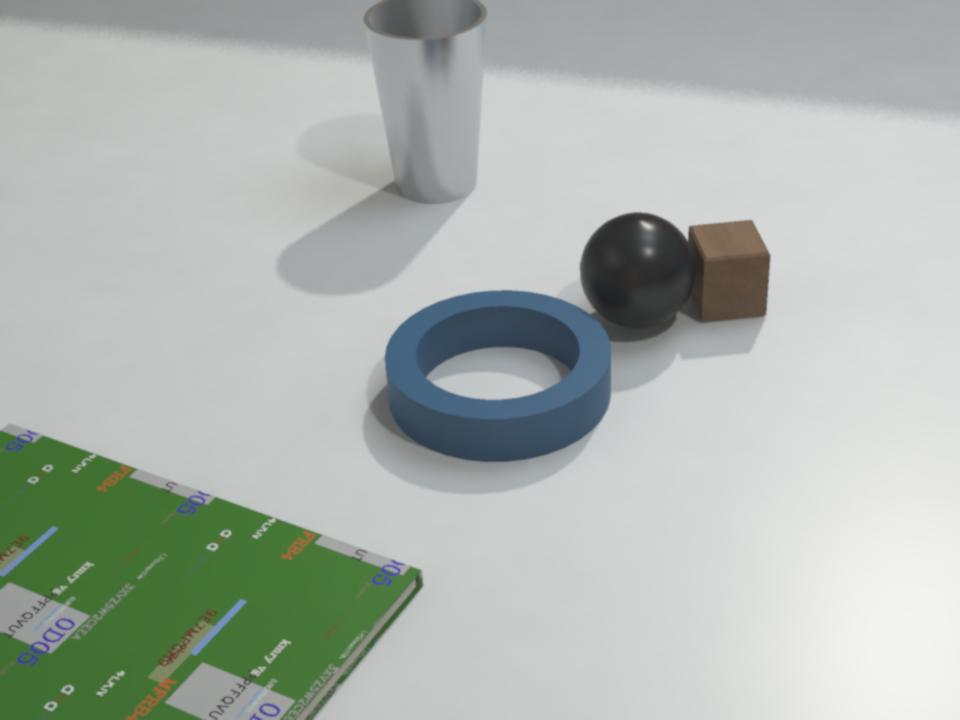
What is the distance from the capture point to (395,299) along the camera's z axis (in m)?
0.817

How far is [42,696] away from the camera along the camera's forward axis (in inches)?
23.05

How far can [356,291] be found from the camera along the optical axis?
82.5 cm

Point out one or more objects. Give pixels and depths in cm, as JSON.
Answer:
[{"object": "block", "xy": [729, 270], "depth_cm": 77.0}]

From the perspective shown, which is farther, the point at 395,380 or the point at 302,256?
the point at 302,256

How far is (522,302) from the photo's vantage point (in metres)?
0.765

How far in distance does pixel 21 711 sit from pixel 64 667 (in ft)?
0.080

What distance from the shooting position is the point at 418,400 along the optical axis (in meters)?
0.703

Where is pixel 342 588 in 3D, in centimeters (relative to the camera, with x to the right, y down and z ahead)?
(-5.4, 9.0, 62.6)

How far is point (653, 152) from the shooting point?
93.7 cm

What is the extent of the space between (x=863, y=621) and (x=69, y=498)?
0.334 metres

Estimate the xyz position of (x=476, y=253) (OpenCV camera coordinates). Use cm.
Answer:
(-0.2, -5.7, 85.1)

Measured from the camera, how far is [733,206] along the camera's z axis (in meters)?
0.881

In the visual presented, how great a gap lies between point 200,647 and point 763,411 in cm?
28.0

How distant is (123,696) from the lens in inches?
22.98

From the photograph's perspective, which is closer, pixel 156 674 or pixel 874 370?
pixel 156 674

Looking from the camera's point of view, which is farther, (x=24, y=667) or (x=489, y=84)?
(x=489, y=84)

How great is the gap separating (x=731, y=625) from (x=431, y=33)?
420 millimetres
